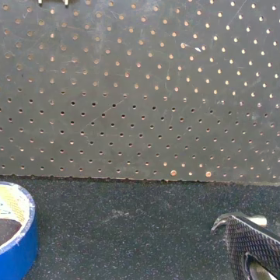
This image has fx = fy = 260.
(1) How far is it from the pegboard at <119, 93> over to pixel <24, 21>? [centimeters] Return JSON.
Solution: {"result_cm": 13.3}
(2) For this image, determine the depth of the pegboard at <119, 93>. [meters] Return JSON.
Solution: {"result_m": 0.313}
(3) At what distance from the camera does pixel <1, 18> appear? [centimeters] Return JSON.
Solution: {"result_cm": 26.3}
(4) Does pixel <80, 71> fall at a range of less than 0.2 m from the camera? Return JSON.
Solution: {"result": false}
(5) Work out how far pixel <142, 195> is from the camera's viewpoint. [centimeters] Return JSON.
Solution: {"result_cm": 33.7}
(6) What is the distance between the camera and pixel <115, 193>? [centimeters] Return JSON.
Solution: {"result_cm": 33.3}
